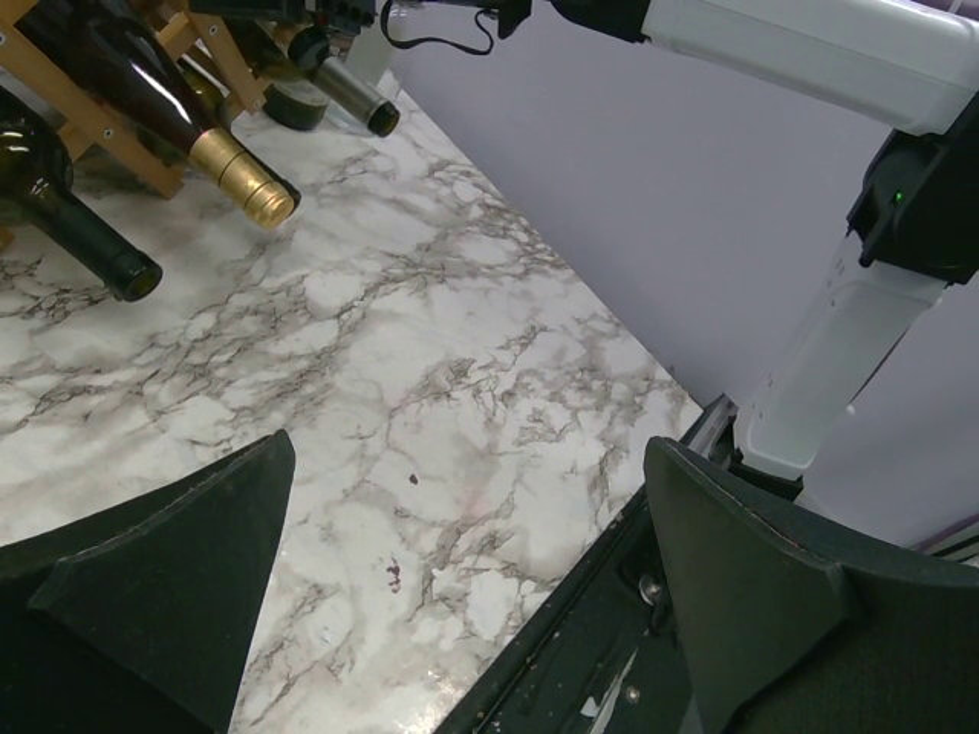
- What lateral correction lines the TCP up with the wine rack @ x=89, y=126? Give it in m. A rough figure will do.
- left: 0.26 m
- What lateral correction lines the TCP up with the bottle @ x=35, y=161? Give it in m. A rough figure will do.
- left: 0.26 m
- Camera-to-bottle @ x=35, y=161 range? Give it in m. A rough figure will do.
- approximately 0.35 m
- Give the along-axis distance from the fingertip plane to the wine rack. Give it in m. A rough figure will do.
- approximately 0.29 m
